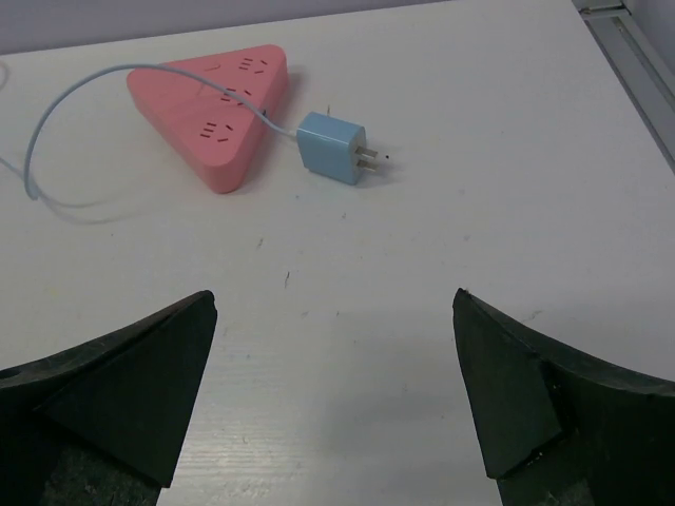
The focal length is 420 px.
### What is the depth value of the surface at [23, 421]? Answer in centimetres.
6.3

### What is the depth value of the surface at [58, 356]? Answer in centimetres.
8.9

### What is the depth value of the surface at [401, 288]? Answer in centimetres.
26.1

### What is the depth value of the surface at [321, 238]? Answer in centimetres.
28.9

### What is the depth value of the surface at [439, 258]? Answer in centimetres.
27.0

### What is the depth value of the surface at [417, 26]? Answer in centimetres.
42.1

